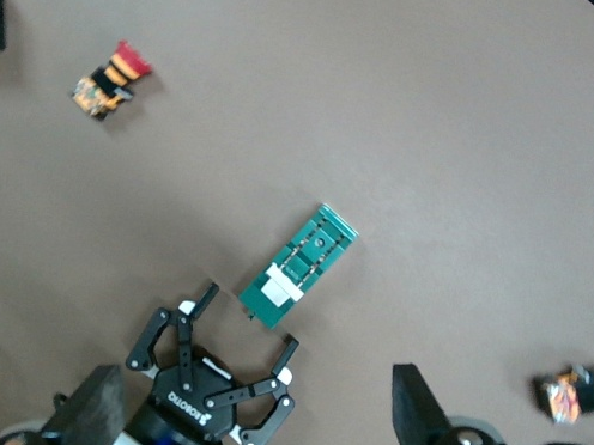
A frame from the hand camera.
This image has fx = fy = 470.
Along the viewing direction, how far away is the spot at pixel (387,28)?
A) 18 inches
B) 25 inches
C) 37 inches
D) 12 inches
A

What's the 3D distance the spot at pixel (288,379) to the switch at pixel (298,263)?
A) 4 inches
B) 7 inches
A

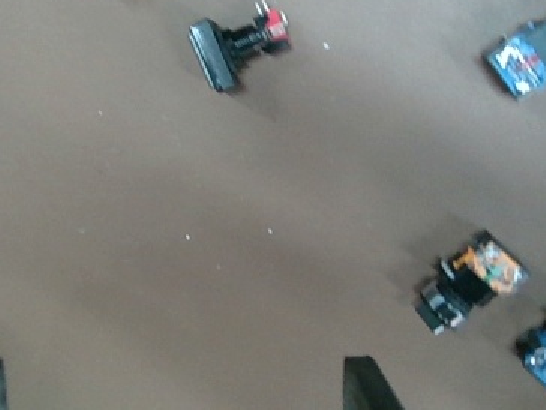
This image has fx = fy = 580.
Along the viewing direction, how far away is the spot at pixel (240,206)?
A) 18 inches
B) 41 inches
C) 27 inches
A

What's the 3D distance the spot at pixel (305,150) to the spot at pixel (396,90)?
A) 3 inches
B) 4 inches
A

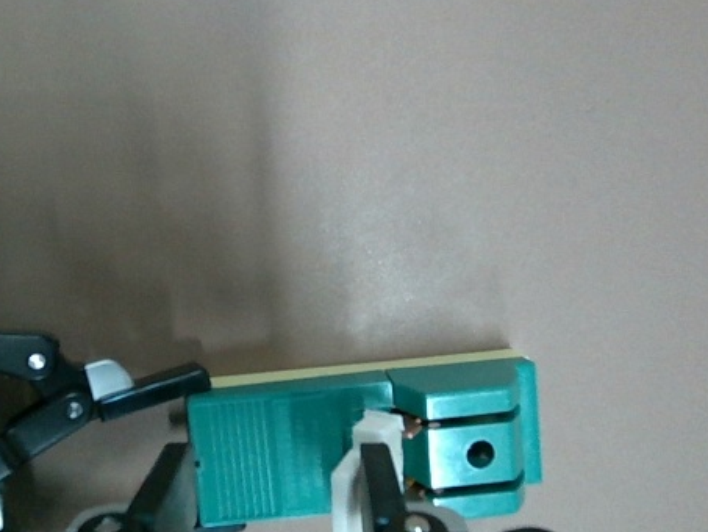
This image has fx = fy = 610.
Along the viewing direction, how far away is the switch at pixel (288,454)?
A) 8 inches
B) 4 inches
A

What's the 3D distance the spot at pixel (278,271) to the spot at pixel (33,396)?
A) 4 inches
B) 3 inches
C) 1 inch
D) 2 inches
A

